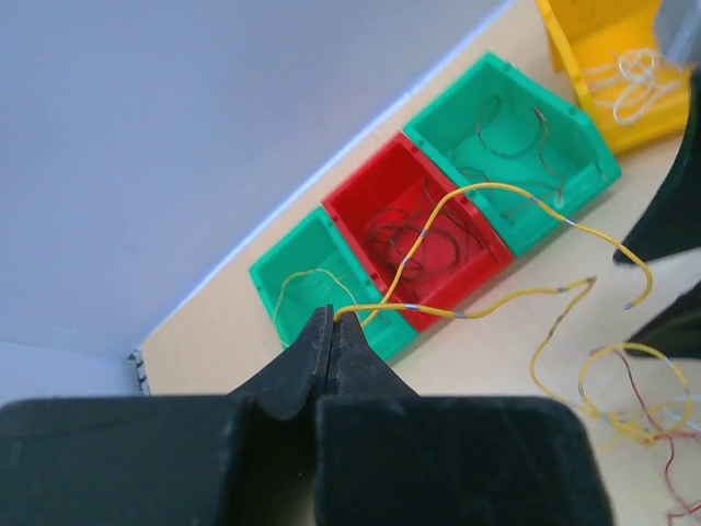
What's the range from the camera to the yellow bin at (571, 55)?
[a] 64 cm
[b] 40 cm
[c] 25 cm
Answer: b
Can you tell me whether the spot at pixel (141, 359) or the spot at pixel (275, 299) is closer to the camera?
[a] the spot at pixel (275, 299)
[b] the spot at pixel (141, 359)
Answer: a
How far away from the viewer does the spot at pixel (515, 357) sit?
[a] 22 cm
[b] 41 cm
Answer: b
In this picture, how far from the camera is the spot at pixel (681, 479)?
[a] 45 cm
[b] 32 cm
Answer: b
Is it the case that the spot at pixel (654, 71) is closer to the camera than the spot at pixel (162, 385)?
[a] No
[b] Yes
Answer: b
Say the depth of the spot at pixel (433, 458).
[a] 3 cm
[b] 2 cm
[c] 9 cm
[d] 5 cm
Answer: a
